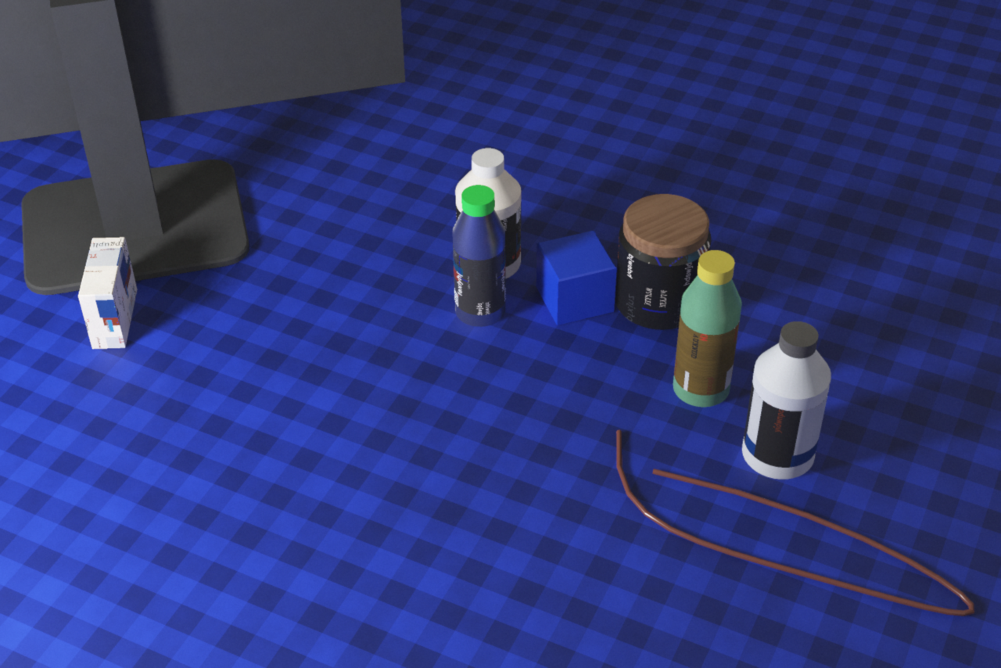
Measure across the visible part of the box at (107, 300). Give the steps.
True span ≈ 10.3 cm
Endpoints: (107, 238), (107, 347)
Span in pixels = 347 − 238 = 109 px
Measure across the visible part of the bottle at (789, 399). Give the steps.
True span ≈ 6.1 cm
Endpoints: (751, 392), (824, 407)
Span in pixels = √((824 − 751)² + (407 − 392)²) = 75 px
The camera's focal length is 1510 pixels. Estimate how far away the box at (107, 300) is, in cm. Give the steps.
Depth = focal length × true span / span in pixels = 1510 × 10.3 / 109 = 142.7 cm
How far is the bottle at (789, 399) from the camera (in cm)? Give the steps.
Depth = focal length × true span / span in pixels = 1510 × 6.1 / 75 = 122.8 cm
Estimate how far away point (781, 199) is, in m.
1.57
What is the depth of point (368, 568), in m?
1.23
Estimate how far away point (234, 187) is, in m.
1.57
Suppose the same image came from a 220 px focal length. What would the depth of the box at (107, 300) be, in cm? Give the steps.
Depth = focal length × true span / span in pixels = 220 × 10.3 / 109 = 20.8 cm
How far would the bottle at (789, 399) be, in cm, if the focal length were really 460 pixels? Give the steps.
Depth = focal length × true span / span in pixels = 460 × 6.1 / 75 = 37.4 cm
